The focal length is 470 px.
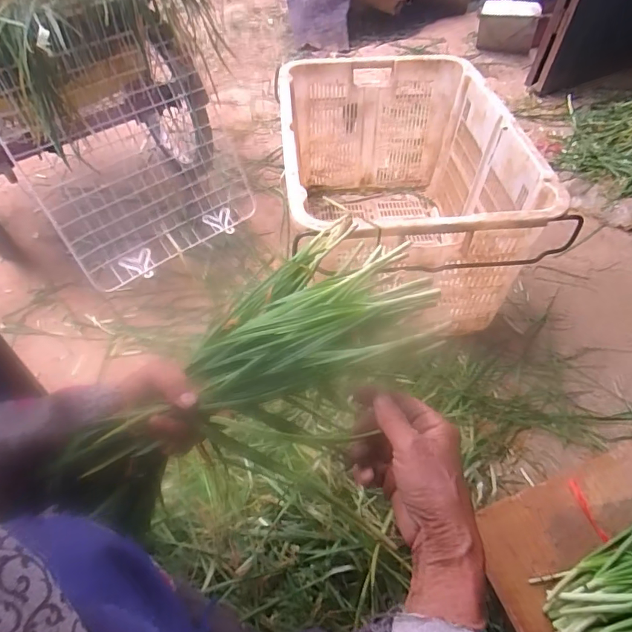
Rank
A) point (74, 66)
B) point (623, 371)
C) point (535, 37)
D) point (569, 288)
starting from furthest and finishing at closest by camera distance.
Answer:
point (535, 37)
point (569, 288)
point (623, 371)
point (74, 66)

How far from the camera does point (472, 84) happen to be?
1.165 meters

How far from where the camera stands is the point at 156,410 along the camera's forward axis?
1.391 ft

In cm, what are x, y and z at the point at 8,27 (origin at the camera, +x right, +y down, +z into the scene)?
(-53.9, -50.5, 82.1)

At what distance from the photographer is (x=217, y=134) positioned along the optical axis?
1.753m

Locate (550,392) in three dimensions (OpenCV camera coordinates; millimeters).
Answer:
(502, 164, 1003)

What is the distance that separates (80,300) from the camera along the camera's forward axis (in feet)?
3.858

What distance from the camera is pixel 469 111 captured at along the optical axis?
3.932 ft

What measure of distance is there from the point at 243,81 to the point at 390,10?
0.905 meters

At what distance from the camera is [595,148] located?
1.644m

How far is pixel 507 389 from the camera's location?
100.0cm

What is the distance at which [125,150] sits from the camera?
3.420 ft

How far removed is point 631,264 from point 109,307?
139.2 cm

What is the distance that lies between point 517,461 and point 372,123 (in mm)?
1015

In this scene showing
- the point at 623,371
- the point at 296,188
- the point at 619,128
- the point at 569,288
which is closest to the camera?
the point at 296,188

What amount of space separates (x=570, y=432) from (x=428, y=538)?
0.752 meters

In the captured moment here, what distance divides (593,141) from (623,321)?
854 mm

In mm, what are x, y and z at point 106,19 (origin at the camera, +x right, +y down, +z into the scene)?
(-420, -596, 941)

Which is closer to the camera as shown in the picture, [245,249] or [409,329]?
[409,329]

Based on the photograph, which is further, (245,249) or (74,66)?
(245,249)

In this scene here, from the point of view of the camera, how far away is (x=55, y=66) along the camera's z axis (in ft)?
2.980

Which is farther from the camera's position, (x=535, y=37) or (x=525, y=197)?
(x=535, y=37)

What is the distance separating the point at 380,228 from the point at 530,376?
0.530 metres
